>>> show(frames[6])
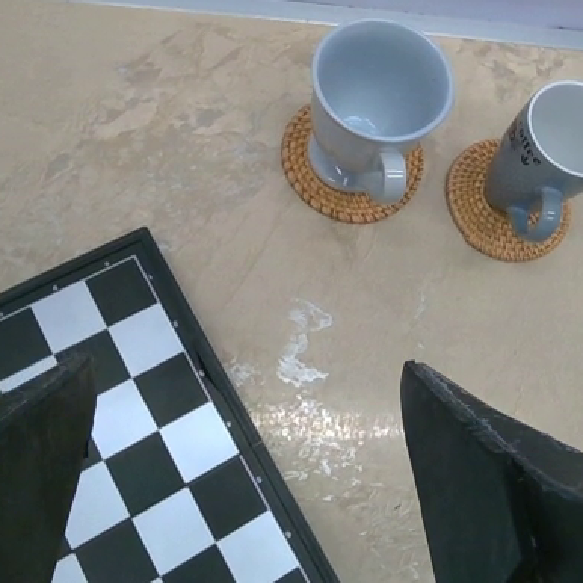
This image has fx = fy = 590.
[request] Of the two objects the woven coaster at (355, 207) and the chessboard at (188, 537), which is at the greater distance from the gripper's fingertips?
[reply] The woven coaster.
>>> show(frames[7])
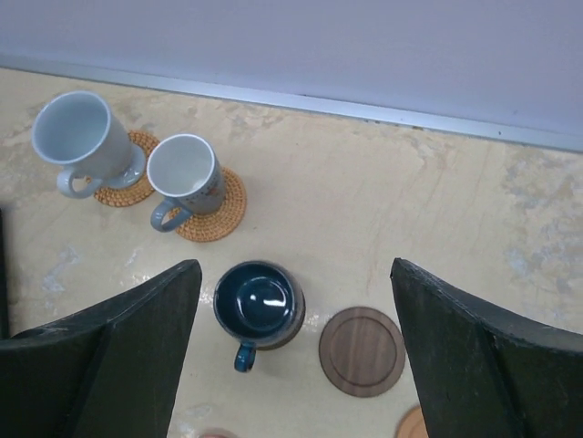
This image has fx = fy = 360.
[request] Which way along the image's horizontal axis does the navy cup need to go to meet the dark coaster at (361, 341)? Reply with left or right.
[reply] Right.
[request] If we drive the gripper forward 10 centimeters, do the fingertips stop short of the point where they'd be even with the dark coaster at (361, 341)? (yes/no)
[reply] No.
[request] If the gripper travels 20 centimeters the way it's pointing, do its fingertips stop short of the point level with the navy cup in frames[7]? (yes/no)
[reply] No.
